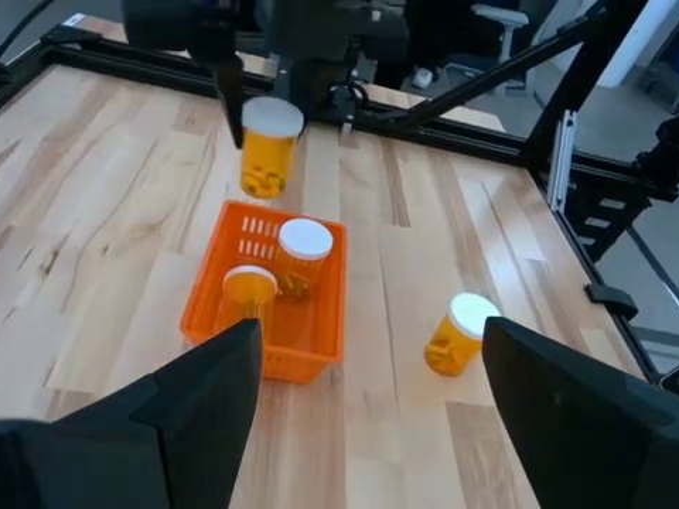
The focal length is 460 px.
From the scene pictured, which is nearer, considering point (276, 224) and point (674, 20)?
point (276, 224)

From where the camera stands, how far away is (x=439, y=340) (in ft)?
1.298

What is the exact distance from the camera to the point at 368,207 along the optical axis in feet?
1.846

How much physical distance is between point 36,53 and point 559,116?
736 mm

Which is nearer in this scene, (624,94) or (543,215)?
(543,215)

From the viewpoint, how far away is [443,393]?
389mm

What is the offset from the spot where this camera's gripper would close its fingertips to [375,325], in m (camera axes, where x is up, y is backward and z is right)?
(-0.046, -0.317, 0.024)

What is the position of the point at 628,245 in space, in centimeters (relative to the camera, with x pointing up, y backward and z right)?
(4.8, -240.6, 152.2)

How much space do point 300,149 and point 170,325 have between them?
0.332m

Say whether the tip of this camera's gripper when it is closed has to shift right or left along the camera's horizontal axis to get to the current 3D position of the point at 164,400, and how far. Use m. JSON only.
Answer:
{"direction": "left", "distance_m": 0.035}

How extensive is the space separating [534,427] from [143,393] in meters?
0.068

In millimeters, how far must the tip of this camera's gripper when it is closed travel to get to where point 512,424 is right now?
34

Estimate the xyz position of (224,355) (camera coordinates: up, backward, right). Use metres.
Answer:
(-0.018, -0.083, -0.021)

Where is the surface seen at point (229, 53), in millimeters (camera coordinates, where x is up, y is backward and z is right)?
(128, -290, -70)

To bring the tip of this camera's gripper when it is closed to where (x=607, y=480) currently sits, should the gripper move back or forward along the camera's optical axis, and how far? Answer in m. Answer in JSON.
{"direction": "back", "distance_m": 0.045}

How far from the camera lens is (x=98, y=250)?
15.97 inches

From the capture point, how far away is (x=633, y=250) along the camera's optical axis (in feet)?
7.769

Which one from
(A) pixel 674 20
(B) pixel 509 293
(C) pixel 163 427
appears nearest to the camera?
(C) pixel 163 427

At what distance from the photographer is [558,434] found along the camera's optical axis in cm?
7.6

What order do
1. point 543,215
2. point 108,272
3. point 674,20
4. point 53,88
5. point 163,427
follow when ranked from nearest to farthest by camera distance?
1. point 163,427
2. point 108,272
3. point 53,88
4. point 543,215
5. point 674,20

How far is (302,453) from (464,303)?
0.568ft

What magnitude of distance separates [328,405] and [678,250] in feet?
9.241

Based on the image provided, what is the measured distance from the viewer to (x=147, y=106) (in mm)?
599

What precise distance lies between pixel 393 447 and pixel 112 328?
235 mm

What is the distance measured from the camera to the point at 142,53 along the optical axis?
670 millimetres

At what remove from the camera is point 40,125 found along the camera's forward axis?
51.3 cm
